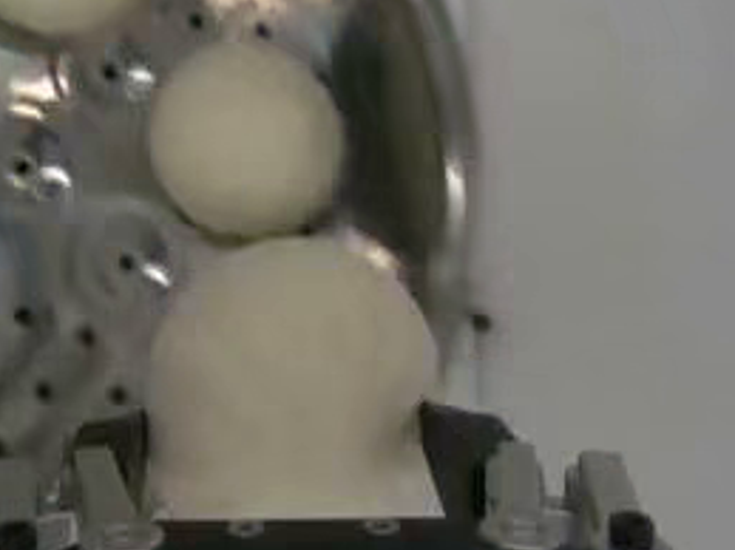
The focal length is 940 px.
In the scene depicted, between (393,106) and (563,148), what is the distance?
9.77 inches

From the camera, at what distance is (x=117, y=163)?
0.340 m

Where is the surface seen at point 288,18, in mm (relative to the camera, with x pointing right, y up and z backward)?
(-33, 105, -375)

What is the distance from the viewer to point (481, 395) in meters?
0.605

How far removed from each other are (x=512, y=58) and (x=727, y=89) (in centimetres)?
16.0

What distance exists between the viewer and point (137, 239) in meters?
0.339

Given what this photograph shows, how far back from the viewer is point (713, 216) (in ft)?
1.636

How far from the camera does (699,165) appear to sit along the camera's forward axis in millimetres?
506

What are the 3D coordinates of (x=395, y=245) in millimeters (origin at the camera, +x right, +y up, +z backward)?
(9, 12, -354)

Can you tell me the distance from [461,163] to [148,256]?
0.119m

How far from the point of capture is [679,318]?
50.5 cm

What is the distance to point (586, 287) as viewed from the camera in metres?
0.556

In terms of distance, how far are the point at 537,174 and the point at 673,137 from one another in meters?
0.095

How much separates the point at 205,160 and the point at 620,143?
0.990 ft

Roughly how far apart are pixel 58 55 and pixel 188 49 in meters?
0.052

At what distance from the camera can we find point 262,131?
325 mm

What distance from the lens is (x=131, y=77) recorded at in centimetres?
34.8

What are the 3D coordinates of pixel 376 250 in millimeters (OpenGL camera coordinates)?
(2, 10, -358)
